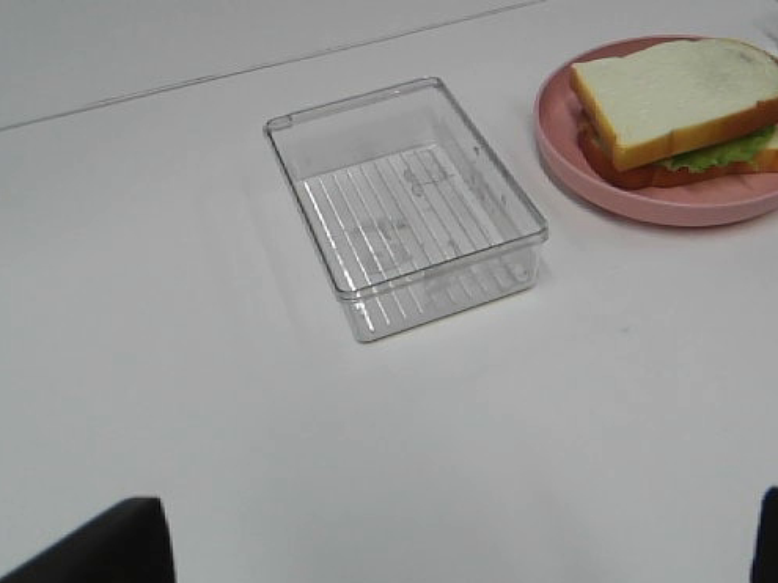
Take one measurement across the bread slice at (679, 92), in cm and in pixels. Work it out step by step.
True size ~ 13.9 cm
Edges: (591, 119), (777, 64)
Size in pixels = sqrt((777 - 591)**2 + (119 - 64)**2) = 194 px
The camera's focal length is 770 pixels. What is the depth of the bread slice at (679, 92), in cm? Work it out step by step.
Distance = focal length * true size / size in pixels = 770 * 13.9 / 194 = 55.2 cm
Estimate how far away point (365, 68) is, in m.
0.675
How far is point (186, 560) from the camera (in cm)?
38.3
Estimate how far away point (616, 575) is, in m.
0.368
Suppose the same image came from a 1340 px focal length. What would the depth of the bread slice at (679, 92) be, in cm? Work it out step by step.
Distance = focal length * true size / size in pixels = 1340 * 13.9 / 194 = 96.0 cm
